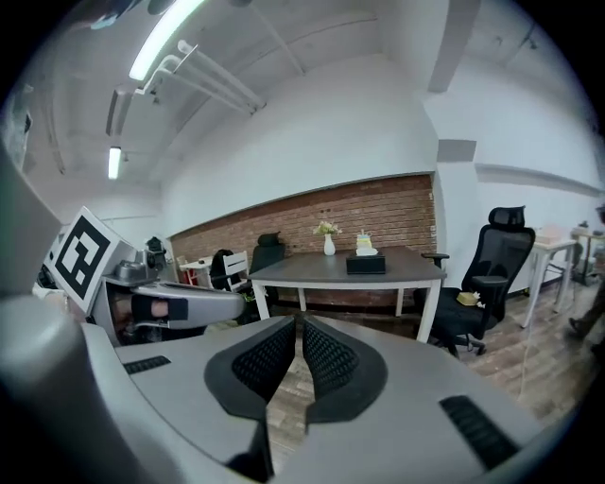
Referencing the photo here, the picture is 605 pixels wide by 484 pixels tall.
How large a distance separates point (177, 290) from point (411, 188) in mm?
1661

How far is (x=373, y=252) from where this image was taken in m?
0.741

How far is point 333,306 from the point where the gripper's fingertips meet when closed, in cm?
164.4

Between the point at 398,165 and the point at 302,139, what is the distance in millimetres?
984

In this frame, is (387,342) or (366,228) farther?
(366,228)

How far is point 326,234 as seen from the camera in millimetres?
1311

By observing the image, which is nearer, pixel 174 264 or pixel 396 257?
pixel 396 257

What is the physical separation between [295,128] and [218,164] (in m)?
1.220

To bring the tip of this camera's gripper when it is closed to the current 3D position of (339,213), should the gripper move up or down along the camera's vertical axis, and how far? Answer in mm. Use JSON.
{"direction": "up", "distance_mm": 371}

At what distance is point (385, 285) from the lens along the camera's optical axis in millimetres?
633

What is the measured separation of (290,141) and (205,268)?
6.148 feet

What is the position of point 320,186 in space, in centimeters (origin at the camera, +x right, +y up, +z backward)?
(19.4, 55.7, -131.8)

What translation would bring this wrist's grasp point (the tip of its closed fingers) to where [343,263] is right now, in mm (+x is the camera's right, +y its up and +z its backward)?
(313, -84, -884)

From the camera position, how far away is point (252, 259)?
159.6 centimetres

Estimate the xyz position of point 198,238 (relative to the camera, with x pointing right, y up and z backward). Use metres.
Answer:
(-1.883, 0.101, -2.315)

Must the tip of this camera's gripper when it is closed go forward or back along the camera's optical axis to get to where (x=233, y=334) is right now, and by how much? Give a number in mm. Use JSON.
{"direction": "back", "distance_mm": 33}

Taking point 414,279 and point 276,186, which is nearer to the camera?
point 414,279

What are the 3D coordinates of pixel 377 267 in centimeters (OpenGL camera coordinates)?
(39.5, -12.3, -67.8)

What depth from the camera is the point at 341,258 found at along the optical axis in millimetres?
1122

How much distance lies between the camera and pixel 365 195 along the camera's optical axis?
1.298 meters

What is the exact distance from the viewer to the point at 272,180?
4.880 feet

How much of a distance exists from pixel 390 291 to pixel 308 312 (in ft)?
3.133

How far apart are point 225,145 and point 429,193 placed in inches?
101.39

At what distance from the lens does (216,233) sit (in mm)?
2104

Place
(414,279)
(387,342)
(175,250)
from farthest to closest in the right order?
(175,250) → (414,279) → (387,342)

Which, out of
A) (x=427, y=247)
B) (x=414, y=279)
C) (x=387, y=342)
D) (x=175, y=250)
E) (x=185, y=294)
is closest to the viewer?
(x=387, y=342)

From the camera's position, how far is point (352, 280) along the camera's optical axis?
27.33 inches
